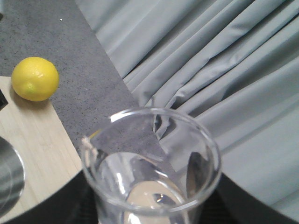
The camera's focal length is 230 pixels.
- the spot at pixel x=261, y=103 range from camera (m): 0.581
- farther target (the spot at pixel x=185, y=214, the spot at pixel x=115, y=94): spot at pixel x=115, y=94
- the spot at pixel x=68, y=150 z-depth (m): 0.380
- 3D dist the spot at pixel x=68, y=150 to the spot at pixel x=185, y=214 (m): 0.341
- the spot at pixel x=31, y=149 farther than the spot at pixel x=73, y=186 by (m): 0.249
